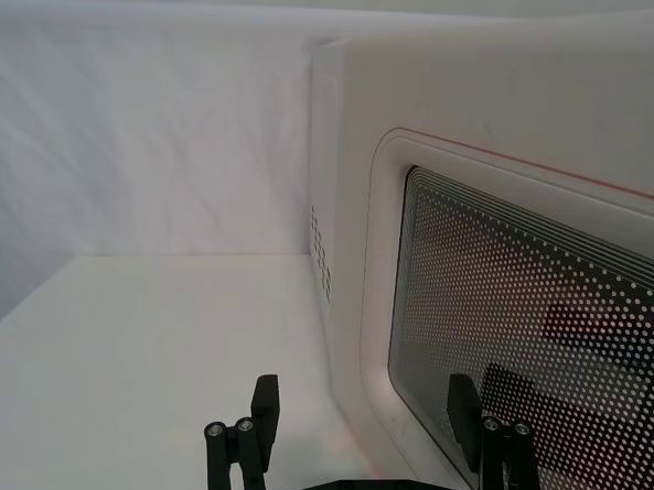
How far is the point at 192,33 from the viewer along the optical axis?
0.45 m

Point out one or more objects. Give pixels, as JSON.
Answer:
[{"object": "door", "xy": [512, 306]}]

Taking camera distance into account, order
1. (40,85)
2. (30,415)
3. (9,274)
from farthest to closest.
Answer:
(9,274), (40,85), (30,415)

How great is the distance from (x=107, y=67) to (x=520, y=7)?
53.0cm

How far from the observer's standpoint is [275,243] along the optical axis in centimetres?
55.8

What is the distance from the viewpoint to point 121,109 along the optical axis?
18.82 inches

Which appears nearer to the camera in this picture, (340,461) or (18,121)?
(340,461)

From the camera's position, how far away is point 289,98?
1.597 ft

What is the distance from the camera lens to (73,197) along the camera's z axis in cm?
51.4

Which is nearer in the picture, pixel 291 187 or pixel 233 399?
pixel 233 399

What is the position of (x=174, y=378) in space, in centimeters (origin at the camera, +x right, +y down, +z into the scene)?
(-11.6, 10.1, 33.5)

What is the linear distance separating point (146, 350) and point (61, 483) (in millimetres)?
126

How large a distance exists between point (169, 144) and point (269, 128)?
4.53 inches

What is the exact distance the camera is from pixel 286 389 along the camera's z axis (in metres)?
0.33

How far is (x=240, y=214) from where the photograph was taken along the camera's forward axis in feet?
1.77

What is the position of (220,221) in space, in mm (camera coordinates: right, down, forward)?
(-131, -29, 541)

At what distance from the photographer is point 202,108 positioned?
484 mm

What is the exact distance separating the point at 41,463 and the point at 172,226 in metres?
0.32
